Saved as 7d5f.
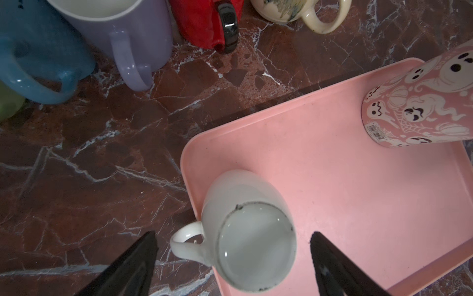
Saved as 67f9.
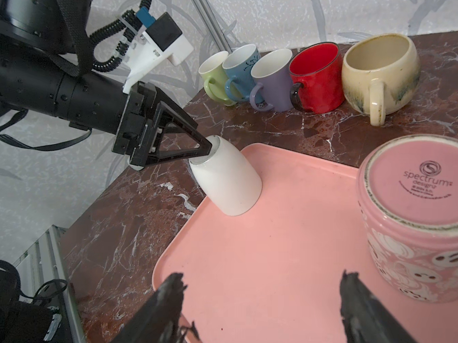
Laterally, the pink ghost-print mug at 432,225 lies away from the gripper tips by 4.0 inches right.
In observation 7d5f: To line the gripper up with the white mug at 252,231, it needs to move 0.4 inches right.
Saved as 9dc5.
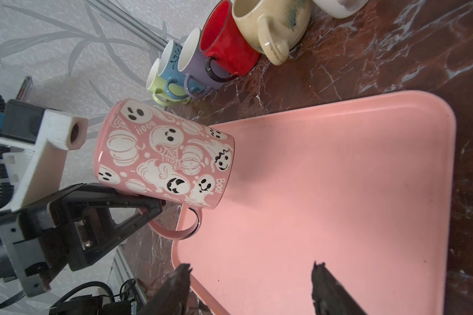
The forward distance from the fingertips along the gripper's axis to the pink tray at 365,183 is 3.5 inches.
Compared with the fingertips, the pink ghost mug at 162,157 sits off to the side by 3.1 inches left.
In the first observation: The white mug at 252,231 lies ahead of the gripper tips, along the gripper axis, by 0.3 inches.
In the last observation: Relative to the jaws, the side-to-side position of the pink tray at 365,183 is 4.3 inches right.
